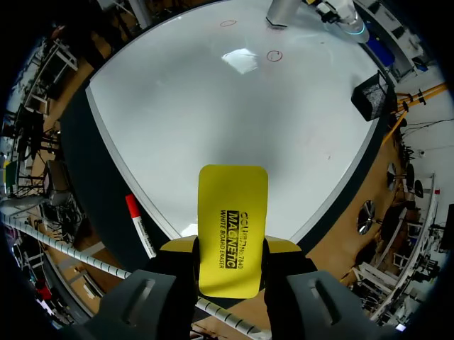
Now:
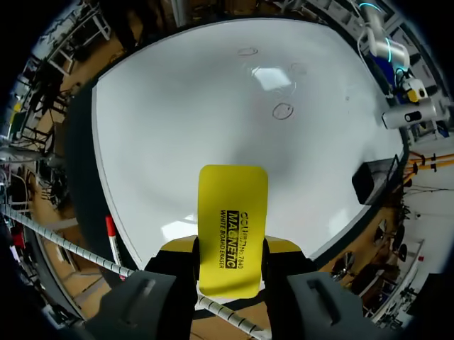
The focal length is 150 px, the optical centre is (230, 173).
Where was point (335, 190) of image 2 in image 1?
[342, 109]
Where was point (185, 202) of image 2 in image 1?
[215, 141]
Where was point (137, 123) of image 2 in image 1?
[146, 92]
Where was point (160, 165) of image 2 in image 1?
[180, 116]
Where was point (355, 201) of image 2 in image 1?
[359, 121]
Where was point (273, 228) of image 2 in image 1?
[305, 147]
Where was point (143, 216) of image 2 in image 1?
[171, 174]
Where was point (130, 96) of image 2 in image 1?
[131, 76]
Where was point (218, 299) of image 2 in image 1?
hidden
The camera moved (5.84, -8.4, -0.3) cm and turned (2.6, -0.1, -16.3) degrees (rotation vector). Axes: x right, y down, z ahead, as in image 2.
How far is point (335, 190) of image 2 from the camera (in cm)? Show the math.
Same point in image 1: (342, 109)
Lens distortion: too large to triangulate
Depth by eye ≈ 23.0 cm
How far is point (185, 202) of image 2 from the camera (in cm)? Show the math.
Same point in image 1: (215, 141)
Lens distortion: small
With the camera's turn undone = (215, 141) rotated by (-2.6, 0.1, 16.3) degrees = (224, 145)
Parallax in y = 145 - 202 = -57 px
Pixels from centre = 145 - 173 = -28 px
Depth = (focal length · move down - pixels from centre · move ahead) / parallax = (150 · (-8.4) - (-28) · (-0.3)) / (-57) = (-1260 - 8.4) / (-57) = -1268.4 / (-57) = 22.3 cm
